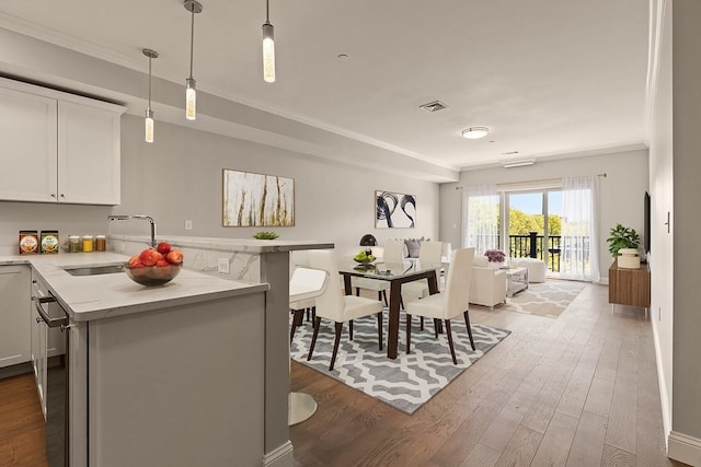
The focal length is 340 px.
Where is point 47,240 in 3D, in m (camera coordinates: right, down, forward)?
(-2.62, 0.06, 2.98)

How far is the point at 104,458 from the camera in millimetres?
1077

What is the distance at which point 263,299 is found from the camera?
4.94ft

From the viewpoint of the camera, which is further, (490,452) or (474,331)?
(474,331)

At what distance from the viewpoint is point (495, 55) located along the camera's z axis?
2941 mm

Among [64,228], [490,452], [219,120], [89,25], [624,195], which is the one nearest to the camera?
[490,452]

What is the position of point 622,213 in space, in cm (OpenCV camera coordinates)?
(499, -36, 630)

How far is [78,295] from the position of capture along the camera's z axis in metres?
1.22

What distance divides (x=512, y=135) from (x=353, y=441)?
5117mm

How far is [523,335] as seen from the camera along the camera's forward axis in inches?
137

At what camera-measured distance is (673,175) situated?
1649 millimetres

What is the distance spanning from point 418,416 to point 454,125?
3986 millimetres

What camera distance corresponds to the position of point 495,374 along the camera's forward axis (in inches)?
103

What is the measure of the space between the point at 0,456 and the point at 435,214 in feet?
26.6

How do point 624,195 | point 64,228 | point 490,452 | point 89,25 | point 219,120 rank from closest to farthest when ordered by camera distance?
point 490,452, point 89,25, point 64,228, point 219,120, point 624,195

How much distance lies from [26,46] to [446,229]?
7.89 metres

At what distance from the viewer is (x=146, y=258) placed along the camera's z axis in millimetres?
1335

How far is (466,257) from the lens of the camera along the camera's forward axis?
9.66ft

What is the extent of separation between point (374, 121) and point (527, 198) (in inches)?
184

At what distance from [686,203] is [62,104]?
13.9 feet

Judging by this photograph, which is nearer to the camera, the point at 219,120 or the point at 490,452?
the point at 490,452

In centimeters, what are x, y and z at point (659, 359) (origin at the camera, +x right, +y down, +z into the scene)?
(228, 93, 254)
